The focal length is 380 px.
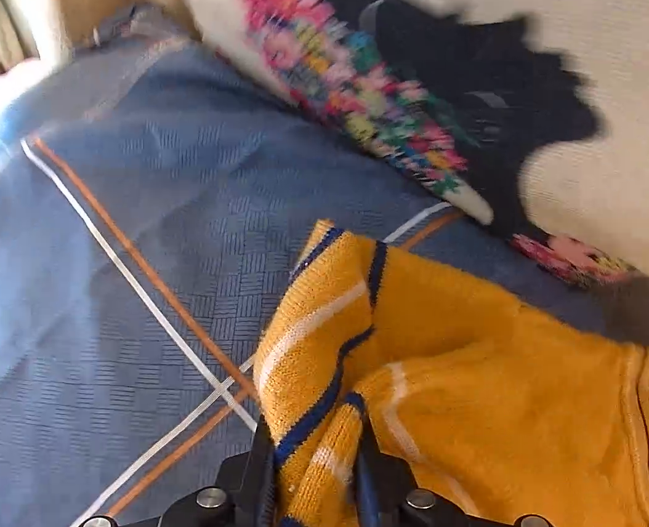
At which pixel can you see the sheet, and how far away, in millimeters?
(101, 273), 170 millimeters

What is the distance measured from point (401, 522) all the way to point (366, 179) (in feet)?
0.537

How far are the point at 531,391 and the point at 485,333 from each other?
33 millimetres

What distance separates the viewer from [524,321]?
0.153 meters

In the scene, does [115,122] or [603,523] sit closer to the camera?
[603,523]

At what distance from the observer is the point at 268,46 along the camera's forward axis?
0.159 metres

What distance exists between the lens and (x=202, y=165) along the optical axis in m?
0.193

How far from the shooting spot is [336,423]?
96mm

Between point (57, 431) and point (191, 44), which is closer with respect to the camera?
point (57, 431)

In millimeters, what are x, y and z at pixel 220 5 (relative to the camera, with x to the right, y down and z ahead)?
(-49, -133, 154)

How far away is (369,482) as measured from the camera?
77mm

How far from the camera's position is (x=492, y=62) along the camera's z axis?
93mm

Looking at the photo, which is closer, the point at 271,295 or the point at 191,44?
the point at 271,295

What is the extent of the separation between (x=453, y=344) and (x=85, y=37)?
0.408m

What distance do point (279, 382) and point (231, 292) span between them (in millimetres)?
75

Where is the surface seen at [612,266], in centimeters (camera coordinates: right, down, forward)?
(14.9, -0.6, 15.3)

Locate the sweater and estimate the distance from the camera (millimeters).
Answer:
(502,414), 128 millimeters

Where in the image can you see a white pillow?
(563, 26)

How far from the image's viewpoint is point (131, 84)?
22.0 cm

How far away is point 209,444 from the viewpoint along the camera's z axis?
13.8cm
